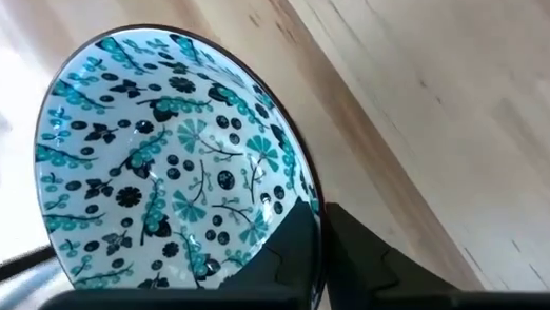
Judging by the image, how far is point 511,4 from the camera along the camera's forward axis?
0.140 metres

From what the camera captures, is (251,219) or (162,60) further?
(251,219)

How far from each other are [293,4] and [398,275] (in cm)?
15.0

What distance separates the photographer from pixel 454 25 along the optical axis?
0.488 feet

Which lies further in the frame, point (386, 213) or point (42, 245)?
point (42, 245)

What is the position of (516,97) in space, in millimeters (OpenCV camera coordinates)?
(106, -25, 144)

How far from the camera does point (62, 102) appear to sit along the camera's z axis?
12.9 cm

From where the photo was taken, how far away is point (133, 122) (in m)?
0.144

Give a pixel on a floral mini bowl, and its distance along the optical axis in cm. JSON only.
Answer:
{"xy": [168, 165], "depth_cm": 15.3}

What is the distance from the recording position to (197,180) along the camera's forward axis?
6.00 inches

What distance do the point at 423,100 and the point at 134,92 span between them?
0.126 metres

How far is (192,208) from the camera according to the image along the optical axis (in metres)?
0.154

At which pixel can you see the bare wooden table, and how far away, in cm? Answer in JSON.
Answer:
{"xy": [478, 95], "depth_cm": 14.9}

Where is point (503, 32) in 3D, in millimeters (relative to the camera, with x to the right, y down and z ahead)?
(98, -53, 142)

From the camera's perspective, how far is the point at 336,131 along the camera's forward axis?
0.576 feet

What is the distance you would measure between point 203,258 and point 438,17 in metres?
0.151

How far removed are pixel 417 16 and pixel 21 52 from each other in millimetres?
264

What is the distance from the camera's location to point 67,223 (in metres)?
0.140

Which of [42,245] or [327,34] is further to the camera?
[42,245]
